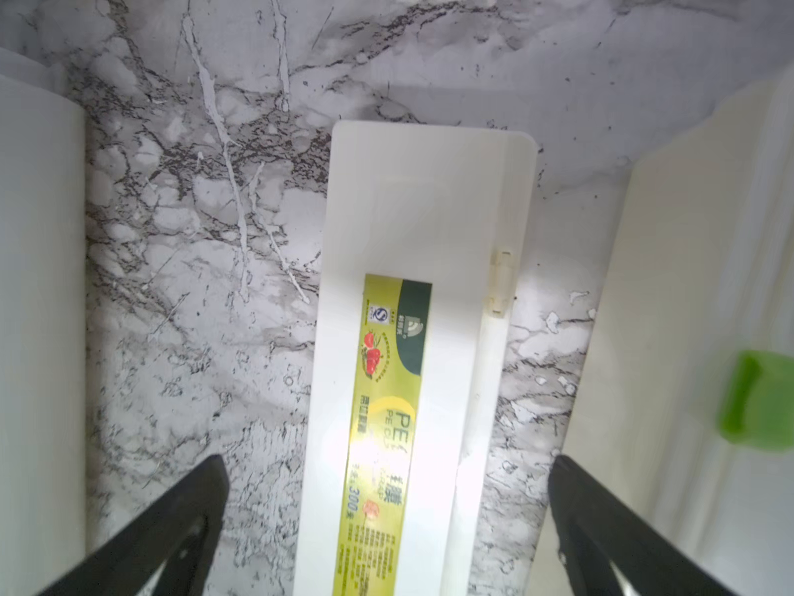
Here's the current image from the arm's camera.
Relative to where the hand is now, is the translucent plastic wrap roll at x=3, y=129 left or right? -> From what I can see, left.
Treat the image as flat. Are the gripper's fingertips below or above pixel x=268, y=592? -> The gripper's fingertips appear above pixel x=268, y=592 in the image.
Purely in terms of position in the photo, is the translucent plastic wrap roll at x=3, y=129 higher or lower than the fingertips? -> In the photo, the translucent plastic wrap roll at x=3, y=129 appears higher than the fingertips.
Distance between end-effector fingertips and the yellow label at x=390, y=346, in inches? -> Close to 2.1 inches.
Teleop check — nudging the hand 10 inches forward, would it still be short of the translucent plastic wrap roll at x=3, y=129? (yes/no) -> No
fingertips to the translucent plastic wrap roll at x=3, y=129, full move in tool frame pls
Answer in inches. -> You'd move 7.6 inches to the left, 3.2 inches up and 4.6 inches forward.
